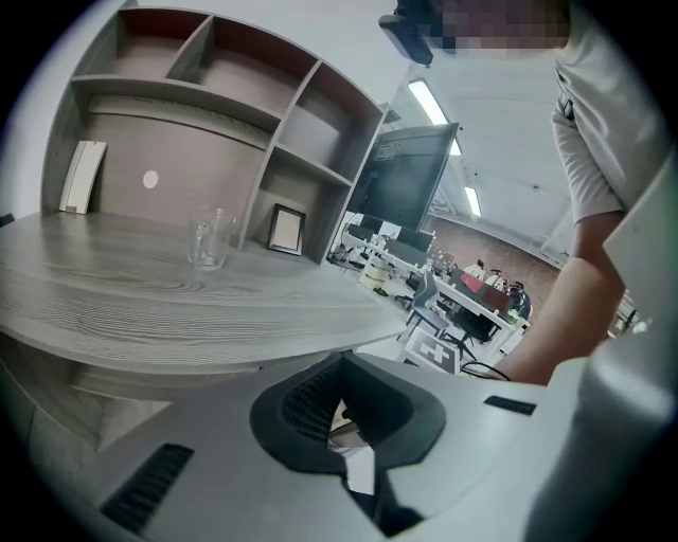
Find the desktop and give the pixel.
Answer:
(160, 297)

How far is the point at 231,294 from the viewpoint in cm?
21.0

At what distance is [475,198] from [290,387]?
12.775ft

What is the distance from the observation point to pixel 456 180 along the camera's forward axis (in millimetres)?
2660

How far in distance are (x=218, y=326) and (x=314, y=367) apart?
138 millimetres

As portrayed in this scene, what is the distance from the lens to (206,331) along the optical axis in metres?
0.135

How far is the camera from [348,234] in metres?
3.535

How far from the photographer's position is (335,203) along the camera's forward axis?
0.519m

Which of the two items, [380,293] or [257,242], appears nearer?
[257,242]

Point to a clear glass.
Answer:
(209, 238)

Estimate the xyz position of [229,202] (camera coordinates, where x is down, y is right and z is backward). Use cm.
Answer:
(-20.5, -33.0, -40.6)

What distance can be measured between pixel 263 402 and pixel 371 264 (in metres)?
3.078

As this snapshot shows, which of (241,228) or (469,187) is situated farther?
(469,187)

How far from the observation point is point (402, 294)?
131.78 inches

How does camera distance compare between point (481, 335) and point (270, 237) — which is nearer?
point (270, 237)

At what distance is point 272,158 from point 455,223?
513.6 centimetres

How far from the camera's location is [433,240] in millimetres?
2156

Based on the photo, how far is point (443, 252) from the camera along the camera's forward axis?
6.885ft

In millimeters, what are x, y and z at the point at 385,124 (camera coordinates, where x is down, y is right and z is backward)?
(-2413, 767, -2029)
